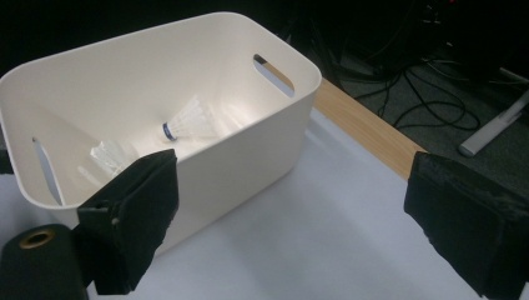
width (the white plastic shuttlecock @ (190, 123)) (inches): 2.4
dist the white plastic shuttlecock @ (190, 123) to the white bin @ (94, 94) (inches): 5.3
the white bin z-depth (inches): 12.0
